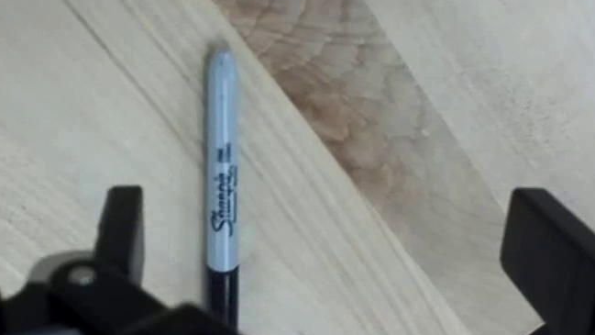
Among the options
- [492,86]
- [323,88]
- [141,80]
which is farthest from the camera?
[492,86]

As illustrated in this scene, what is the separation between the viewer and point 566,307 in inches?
5.69

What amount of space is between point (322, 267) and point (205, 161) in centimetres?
7.2

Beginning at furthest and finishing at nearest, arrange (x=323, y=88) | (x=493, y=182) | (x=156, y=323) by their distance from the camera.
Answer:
(x=493, y=182) → (x=323, y=88) → (x=156, y=323)

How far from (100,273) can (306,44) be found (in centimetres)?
14.8

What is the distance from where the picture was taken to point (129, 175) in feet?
0.792

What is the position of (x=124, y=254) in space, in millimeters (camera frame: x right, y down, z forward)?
(-32, 16, 123)

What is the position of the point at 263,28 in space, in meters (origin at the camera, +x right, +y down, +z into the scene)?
(-0.012, -0.048, 0.234)

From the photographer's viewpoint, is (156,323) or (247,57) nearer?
(156,323)

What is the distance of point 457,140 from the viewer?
11.00 inches

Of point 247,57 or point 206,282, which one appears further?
point 206,282

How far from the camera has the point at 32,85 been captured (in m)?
0.216

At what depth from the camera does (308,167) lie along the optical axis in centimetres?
26.4

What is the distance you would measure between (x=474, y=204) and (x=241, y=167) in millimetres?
104

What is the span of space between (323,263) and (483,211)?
72 mm

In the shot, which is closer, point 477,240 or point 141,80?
point 141,80

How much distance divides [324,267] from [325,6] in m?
0.109

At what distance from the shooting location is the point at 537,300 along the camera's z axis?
15.6 centimetres

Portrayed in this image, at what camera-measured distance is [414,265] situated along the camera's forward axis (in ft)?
0.985

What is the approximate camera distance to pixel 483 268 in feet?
1.025

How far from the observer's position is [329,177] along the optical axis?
0.881 feet

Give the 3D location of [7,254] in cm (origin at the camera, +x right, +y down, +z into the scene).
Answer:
(-10.7, 3.3, 23.9)

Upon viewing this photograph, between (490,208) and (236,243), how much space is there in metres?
0.112
